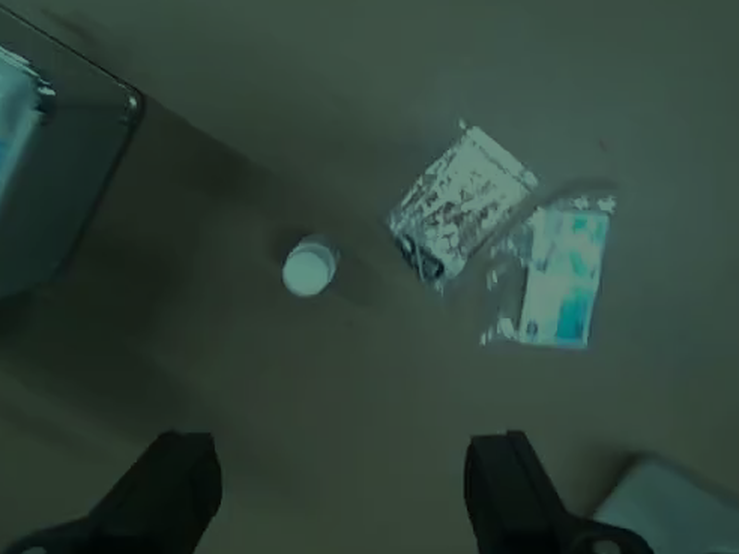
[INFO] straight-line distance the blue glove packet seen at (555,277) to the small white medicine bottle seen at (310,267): 19.2cm.
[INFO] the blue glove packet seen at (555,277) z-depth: 45.2cm.
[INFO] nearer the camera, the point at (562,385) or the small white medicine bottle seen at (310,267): The small white medicine bottle seen at (310,267).
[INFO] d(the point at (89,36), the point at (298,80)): 15.9cm.
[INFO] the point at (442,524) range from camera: 50.7cm.
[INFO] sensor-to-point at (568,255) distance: 44.7cm.
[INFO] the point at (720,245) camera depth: 44.0cm.
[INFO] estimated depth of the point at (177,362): 48.4cm.
